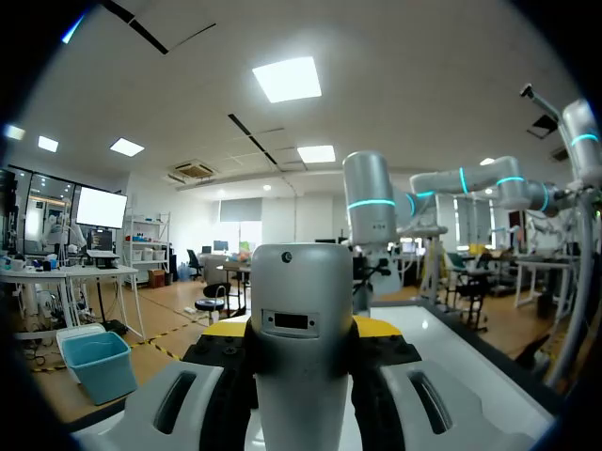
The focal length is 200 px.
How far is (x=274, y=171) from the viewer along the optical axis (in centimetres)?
413.2

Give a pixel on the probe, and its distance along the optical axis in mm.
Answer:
[303, 320], 75 mm

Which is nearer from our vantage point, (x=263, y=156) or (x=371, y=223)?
(x=371, y=223)

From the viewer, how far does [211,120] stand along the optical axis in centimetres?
215.2

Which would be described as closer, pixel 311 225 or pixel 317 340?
pixel 317 340

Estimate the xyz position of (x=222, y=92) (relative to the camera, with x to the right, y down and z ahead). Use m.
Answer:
(-0.921, -1.549, 1.662)

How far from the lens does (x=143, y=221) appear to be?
3.392 m

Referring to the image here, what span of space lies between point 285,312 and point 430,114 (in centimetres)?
287.1

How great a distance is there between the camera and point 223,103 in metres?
1.855

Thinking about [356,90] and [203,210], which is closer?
[356,90]

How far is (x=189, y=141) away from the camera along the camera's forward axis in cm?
256.4

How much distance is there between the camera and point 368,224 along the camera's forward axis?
0.350m

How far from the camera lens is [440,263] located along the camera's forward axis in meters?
2.020

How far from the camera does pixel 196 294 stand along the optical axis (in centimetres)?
335.5

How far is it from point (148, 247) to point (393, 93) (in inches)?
215.30

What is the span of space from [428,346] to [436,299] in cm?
211.5

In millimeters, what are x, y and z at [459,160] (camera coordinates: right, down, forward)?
(3004, -1412, 2847)

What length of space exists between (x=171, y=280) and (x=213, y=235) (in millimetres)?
2042
